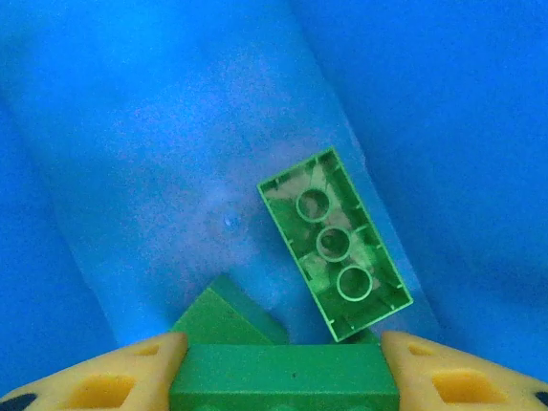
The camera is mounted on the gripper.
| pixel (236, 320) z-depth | 12.5 cm |
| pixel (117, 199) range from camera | 15.7 cm |
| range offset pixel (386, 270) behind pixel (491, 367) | 7.0 cm |
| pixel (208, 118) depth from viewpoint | 15.9 cm |
